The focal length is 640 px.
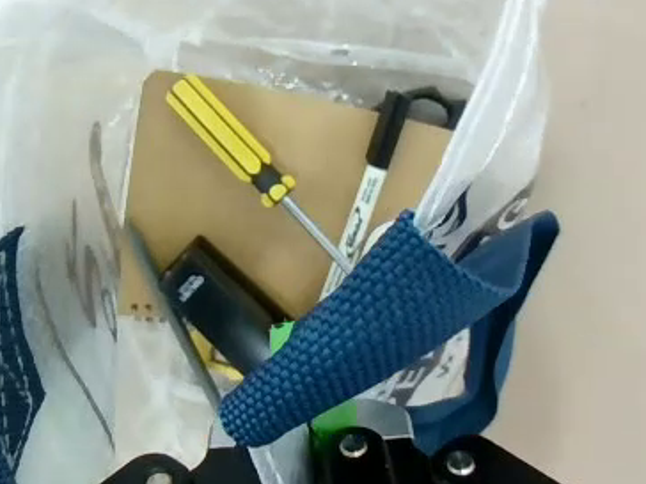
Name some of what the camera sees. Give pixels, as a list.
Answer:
- brown cardboard packet [192, 162]
- yellow-handled screwdriver [228, 146]

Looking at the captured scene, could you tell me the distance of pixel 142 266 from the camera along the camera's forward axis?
1.233 feet

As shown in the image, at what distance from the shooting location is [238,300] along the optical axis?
36.0cm

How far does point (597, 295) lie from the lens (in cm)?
35.3

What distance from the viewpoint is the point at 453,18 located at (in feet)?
1.083

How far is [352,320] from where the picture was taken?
9.7 centimetres

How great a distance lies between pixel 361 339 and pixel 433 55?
275 mm

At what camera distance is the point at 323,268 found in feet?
1.209

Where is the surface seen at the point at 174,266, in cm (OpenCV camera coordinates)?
(-8.7, 1.5, 37.1)

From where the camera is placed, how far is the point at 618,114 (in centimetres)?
33.3

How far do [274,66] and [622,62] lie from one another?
0.653 feet

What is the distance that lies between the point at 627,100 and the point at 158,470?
326 mm

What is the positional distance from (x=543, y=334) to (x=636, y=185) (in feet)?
0.331

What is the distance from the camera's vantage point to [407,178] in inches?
13.62

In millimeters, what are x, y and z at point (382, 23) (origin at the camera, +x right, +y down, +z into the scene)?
(35, -119, 340)
